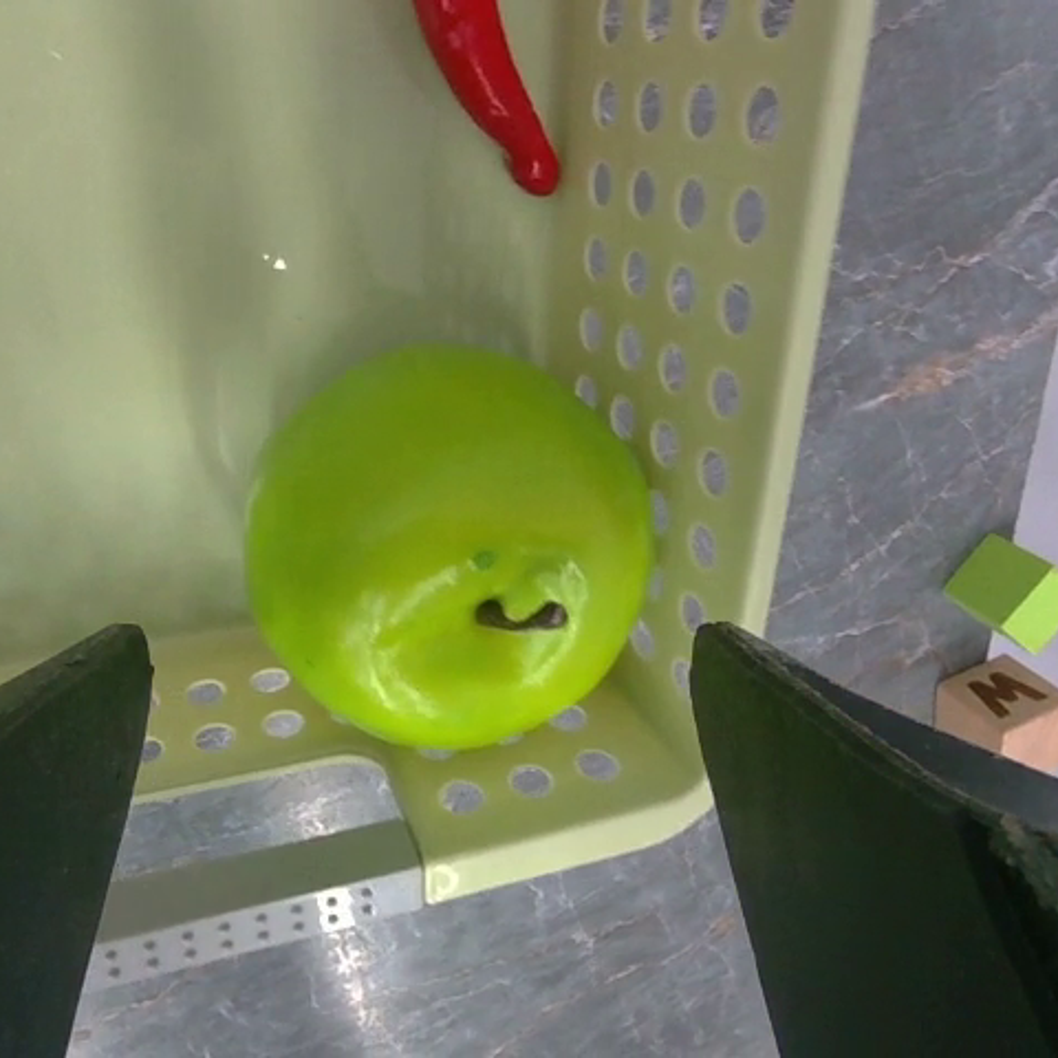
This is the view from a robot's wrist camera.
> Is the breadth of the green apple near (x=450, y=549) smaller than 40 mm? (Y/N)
N
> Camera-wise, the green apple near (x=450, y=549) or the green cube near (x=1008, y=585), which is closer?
the green apple
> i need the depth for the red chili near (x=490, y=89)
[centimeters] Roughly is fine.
19 cm
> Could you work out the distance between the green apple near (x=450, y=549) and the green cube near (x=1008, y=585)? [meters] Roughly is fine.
0.22 m
